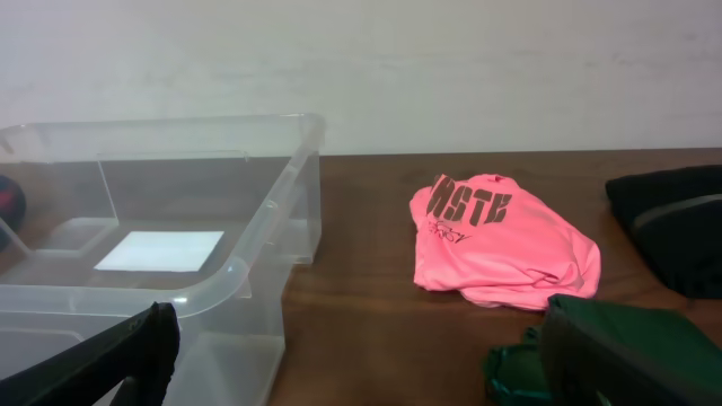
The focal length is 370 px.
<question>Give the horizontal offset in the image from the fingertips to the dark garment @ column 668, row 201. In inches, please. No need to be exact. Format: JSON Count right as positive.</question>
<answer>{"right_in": 12}</answer>
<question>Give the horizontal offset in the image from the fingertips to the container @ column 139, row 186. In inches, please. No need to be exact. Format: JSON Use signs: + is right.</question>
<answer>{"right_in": -11}</answer>
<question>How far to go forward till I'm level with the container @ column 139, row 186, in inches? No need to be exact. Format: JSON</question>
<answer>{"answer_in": 13}</answer>
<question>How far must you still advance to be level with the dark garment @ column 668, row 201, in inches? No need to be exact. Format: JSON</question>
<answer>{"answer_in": 10}</answer>
